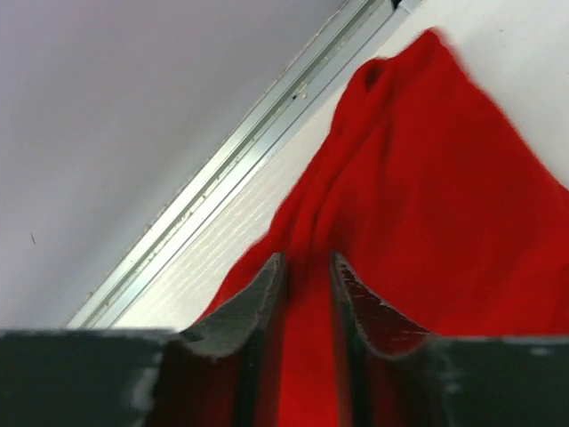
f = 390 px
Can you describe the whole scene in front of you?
A piece of bright red fabric lies on a pale surface, with a fold running along one side. A silvery metal rail runs diagonally beside it, with a plain grey area beyond. The dark fingers of my gripper are at the bottom of the view.

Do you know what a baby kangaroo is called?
A baby kangaroo is called a joey.

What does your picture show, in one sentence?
It shows a red cloth lying on a pale surface next to a diagonal metal rail, with dark gripper fingers in the foreground.

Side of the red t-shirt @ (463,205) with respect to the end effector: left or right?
For the red t-shirt @ (463,205), it's right.

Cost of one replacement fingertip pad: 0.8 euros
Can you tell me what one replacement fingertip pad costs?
0.8 euros

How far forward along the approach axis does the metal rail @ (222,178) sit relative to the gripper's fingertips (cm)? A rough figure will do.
10 cm forward.

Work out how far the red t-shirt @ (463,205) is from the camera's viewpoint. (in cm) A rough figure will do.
18 cm.

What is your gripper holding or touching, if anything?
It seems to be at the red fabric, but whether it's gripping it isn't clear.

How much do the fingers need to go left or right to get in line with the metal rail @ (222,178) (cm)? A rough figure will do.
Probably 6 cm to the left.

